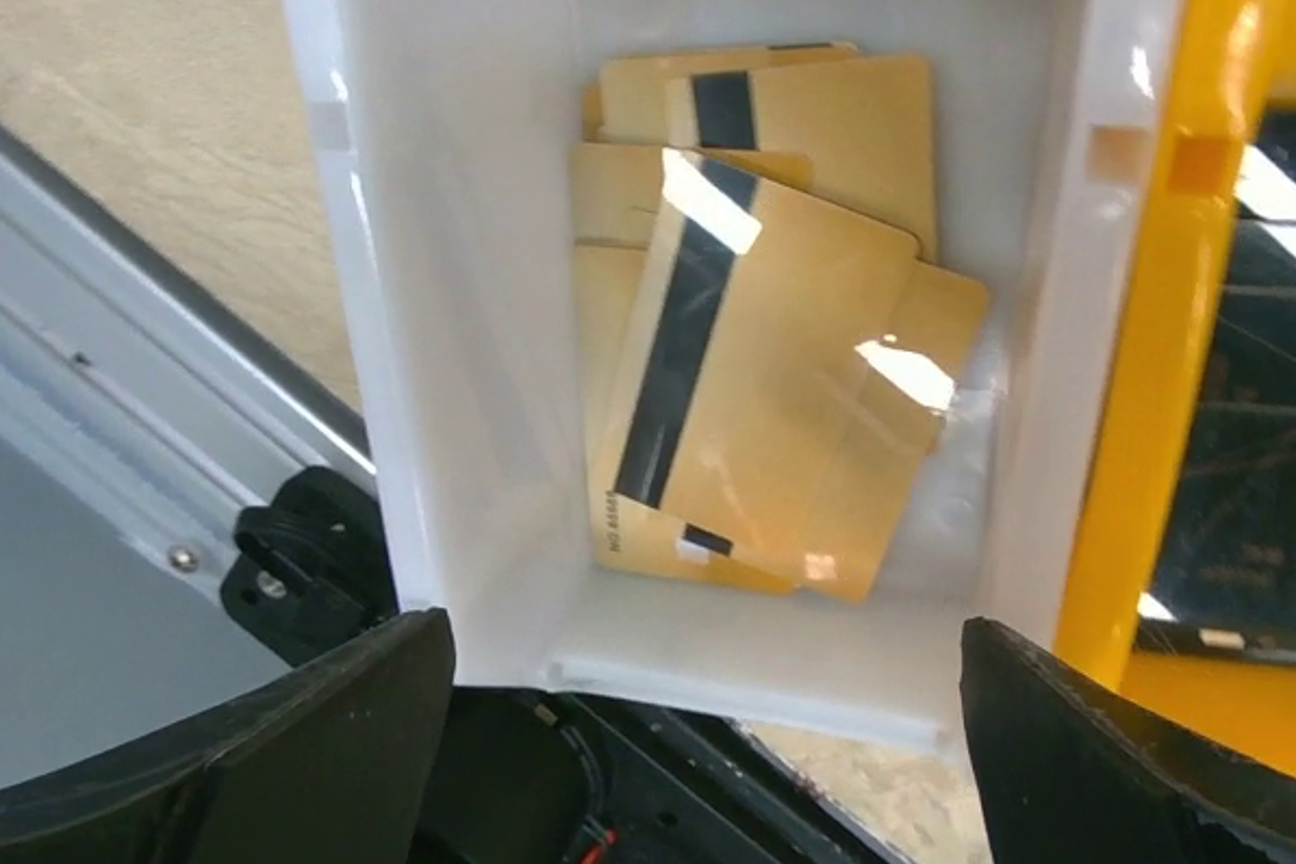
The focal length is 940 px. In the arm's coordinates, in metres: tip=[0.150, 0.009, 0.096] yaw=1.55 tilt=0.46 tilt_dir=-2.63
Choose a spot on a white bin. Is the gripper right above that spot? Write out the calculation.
White bin: pixel (452, 44)
Where the gripper would land: (800, 442)
Error right in the picture ≈ -0.056 m
Error up in the picture ≈ 0.085 m
Picture right, in the arm's axes = (cos(yaw), sin(yaw)) = (cos(1.55), sin(1.55)) = (0.021, 1.000)
Picture up, in the arm's axes = (-sin(yaw), cos(yaw)) = (-1.000, 0.021)
Move = error right × picture right + error up × picture up = -0.056 × (0.021, 1.000) + 0.085 × (-1.000, 0.021) = (-0.086, -0.054) m
Target = tip + move = (0.150, 0.009) + (-0.086, -0.054) = (0.064, -0.045) m
Length of the move = √((-0.086)² + (-0.054)²) = 0.102 m
Lined up (within 0.02 m)? 0.102 ≥ 0.02, so no
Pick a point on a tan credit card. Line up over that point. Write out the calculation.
Tan credit card: pixel (836, 109)
Where the gripper would land: (800, 442)
Error right in the picture ≈ 0.005 m
Error up in the picture ≈ 0.073 m
Picture right, in the arm's axes = (cos(yaw), sin(yaw)) = (cos(1.55), sin(1.55)) = (0.021, 1.000)
Picture up, in the arm's axes = (-sin(yaw), cos(yaw)) = (-1.000, 0.021)
Move = error right × picture right + error up × picture up = 0.005 × (0.021, 1.000) + 0.073 × (-1.000, 0.021) = (-0.073, 0.007) m
Target = tip + move = (0.150, 0.009) + (-0.073, 0.007) = (0.077, 0.016) m
Length of the move = √((-0.073)² + 0.007²) = 0.073 m
Lined up before moving (within 0.02 m)? 0.073 ≥ 0.02, so no
